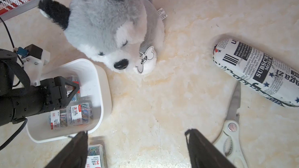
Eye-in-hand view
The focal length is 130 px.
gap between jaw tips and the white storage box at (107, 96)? Something like 10.1 inches.
